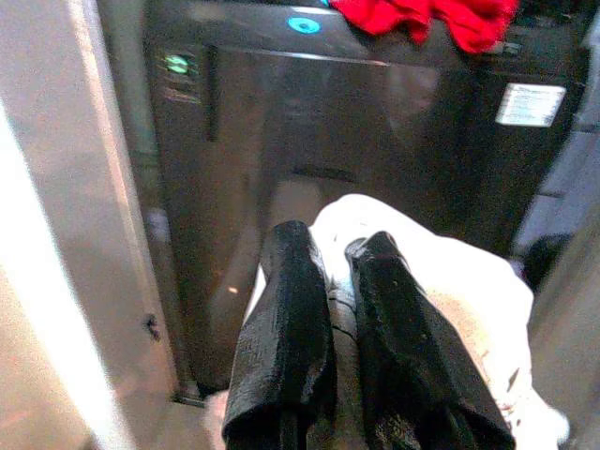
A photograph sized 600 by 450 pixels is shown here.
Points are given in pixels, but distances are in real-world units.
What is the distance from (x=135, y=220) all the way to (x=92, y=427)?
1.160ft

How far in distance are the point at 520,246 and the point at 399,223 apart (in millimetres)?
525

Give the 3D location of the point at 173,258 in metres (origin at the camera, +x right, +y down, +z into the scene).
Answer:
(-0.209, 0.063, 0.621)

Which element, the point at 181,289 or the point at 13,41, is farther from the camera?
the point at 181,289

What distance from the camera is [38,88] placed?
0.40 m

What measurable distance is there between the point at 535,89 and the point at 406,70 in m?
0.15

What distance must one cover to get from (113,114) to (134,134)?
0.114 ft

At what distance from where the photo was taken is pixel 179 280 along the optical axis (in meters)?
0.65

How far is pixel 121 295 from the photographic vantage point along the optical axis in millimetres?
595

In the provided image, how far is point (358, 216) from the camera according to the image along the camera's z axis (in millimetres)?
108

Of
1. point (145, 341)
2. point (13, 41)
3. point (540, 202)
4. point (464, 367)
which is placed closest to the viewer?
point (464, 367)

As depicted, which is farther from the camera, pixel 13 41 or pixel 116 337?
pixel 116 337

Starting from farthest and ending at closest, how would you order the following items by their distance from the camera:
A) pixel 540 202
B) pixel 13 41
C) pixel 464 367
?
pixel 540 202 → pixel 13 41 → pixel 464 367

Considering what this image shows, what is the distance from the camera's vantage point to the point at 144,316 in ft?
2.19

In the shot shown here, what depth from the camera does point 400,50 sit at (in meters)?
0.41

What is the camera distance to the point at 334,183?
0.51m

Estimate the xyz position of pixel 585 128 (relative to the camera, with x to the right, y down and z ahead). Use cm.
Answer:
(34.5, -11.1, 45.7)

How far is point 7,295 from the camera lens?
45.7 cm

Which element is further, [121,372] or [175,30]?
[121,372]

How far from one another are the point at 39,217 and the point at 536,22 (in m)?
0.59

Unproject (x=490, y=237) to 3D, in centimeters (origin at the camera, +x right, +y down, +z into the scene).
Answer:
(27.2, 2.5, 53.9)

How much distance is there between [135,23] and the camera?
1.451 feet

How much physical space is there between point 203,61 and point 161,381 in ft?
2.10
